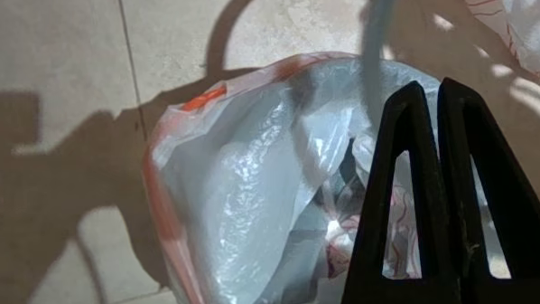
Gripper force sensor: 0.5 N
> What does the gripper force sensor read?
The gripper force sensor reads 0.5 N.
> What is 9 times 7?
63
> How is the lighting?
Bright light comes in from one side and casts strong shadows on the floor.
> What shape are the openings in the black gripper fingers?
They are tall and roughly triangular, narrowing toward the fingertips.
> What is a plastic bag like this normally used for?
Holding trash or carrying items
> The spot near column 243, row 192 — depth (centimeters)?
46.9 cm.
